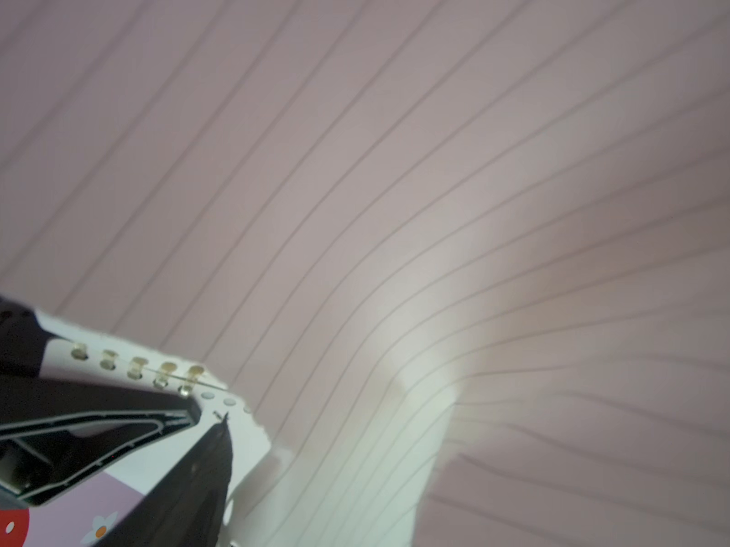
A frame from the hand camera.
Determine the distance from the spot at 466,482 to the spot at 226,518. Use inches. Roughly 4.5 in.
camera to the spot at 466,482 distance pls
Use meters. Roughly 0.090 m.
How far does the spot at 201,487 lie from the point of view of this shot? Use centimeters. Roughly 7.2 cm.
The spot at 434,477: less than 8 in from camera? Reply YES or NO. YES.
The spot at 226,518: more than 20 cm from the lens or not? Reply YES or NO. NO.
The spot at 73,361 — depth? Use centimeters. Roughly 10.1 cm.
